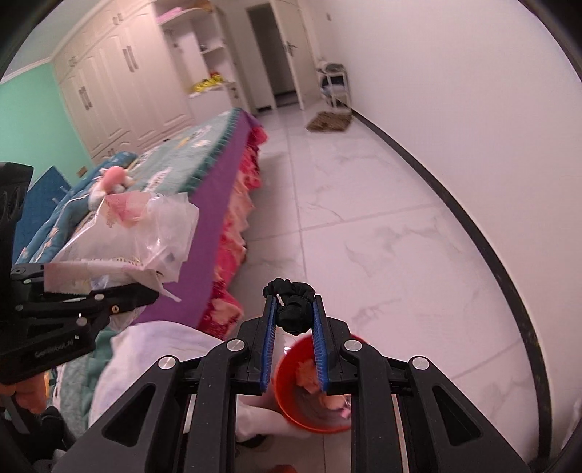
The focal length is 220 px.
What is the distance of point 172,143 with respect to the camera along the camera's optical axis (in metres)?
1.080

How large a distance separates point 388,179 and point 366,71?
3.470 ft

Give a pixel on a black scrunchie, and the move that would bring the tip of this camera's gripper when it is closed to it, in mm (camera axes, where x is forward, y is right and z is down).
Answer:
(293,309), offset (-15, 0, -4)

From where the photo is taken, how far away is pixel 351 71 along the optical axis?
167.2 centimetres

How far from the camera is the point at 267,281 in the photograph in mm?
906

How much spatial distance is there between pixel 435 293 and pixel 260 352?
2.701ft

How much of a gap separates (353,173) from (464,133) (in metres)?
0.754

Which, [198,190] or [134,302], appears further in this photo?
[198,190]

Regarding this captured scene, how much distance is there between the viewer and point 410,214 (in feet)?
3.185

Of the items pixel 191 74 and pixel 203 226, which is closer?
pixel 203 226

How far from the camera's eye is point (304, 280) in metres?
0.869

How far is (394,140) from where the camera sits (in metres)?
1.383

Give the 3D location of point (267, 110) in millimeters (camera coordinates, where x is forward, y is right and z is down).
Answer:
(3291, -381, -2315)

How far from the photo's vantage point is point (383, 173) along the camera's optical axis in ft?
4.103

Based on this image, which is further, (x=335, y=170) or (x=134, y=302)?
(x=335, y=170)

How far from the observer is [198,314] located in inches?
17.76

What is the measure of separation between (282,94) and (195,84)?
2573mm

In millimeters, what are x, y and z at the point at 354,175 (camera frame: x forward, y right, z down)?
(1288, 388, -433)
